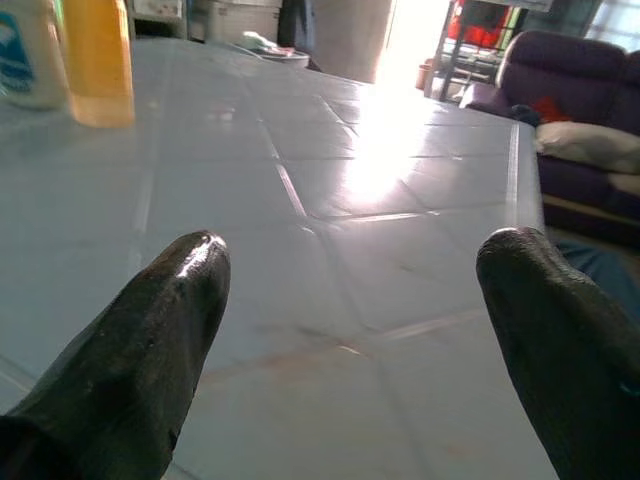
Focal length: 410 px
### Range to the spot at 135,251? No need to be exact.
around 23 centimetres

### Verify: the spot at 170,429 has smaller depth from the camera than the spot at 262,359.
yes

### Identify the one closer to the camera: the spot at 311,280 or the spot at 189,183.
the spot at 311,280

### Check the photo: how much farther is the spot at 75,56 than the spot at 240,422? No need to be exact.
around 21 centimetres

### Not the pixel distance, the real one: how far is the spot at 311,280 from the spot at 262,359? No need to be exact.
around 6 centimetres

### I want to know how far the spot at 170,429 is from the spot at 189,183. No need to be exact.
around 26 centimetres

